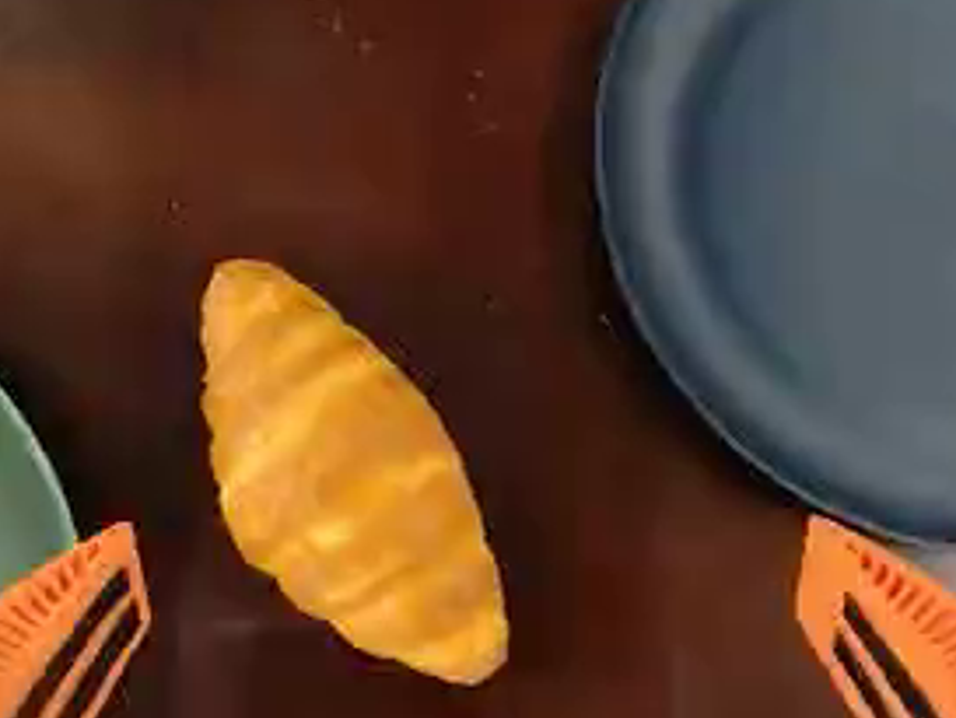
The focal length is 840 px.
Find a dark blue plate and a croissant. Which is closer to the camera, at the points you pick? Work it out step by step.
Dark blue plate: at (947, 155), depth ≈ 29.7 cm
Croissant: at (348, 499), depth ≈ 22.5 cm
Compare the depths: 22.5 < 29.7
Closer: croissant
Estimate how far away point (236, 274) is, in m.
0.25
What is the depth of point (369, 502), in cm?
22.6
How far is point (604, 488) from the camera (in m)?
0.28
